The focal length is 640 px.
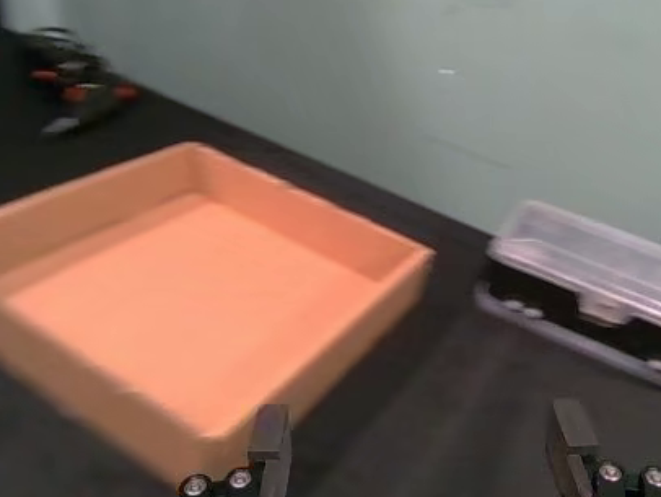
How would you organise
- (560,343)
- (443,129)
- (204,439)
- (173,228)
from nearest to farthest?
1. (204,439)
2. (560,343)
3. (173,228)
4. (443,129)

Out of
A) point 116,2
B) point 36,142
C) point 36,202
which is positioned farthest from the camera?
point 116,2

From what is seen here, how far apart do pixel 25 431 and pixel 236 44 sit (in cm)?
74.8

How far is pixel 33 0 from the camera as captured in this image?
3.717 ft

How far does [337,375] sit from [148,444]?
0.351ft

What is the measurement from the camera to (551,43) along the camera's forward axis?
68.6cm

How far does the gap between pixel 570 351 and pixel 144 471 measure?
0.264 meters

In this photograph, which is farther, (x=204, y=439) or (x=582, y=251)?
(x=582, y=251)

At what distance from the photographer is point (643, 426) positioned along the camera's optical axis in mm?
360

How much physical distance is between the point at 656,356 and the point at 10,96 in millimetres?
571

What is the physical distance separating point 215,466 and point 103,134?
378 mm

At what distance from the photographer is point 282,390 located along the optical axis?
28.7 cm

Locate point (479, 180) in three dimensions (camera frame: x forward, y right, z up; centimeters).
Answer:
(80.4, 19.0, 8.7)

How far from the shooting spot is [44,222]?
1.282ft

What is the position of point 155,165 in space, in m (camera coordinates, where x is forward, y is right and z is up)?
(0.453, -0.122, 0.059)

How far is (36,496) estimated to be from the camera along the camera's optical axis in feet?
0.890

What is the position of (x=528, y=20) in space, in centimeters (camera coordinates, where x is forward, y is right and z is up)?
(69.0, 22.2, 25.6)

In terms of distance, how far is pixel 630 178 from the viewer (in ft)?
2.285

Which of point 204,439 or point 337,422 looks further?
point 337,422

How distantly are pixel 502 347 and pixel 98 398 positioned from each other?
9.28 inches

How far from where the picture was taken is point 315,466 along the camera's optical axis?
0.304 m

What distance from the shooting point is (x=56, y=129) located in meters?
0.529

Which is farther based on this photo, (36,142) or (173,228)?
(36,142)
